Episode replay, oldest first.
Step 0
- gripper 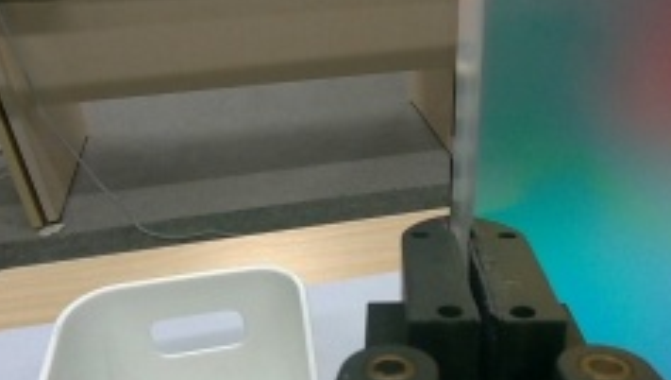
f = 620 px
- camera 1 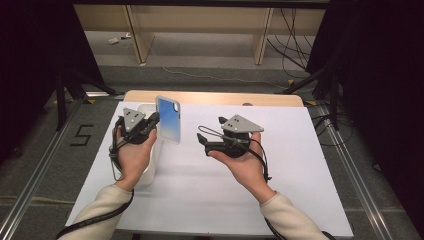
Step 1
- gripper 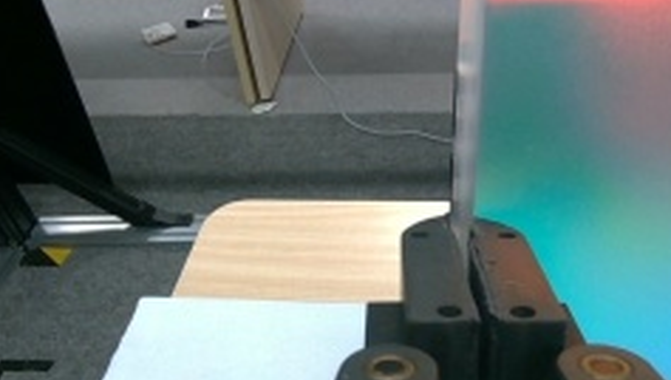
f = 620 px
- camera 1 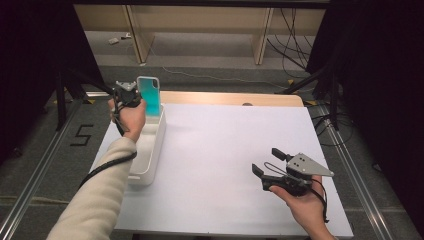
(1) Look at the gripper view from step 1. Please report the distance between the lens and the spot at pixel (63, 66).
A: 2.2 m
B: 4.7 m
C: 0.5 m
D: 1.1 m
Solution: D
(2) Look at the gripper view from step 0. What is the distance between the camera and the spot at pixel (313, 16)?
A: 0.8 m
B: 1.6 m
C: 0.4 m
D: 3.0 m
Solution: B
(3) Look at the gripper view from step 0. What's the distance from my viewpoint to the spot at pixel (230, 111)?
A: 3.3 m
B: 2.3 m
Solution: B
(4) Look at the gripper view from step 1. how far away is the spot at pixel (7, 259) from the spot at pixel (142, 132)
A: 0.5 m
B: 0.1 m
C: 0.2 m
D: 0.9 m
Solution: A
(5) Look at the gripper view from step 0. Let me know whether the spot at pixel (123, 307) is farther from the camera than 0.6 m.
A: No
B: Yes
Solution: A
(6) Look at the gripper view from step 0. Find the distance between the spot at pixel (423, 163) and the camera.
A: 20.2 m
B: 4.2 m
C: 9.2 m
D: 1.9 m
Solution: D
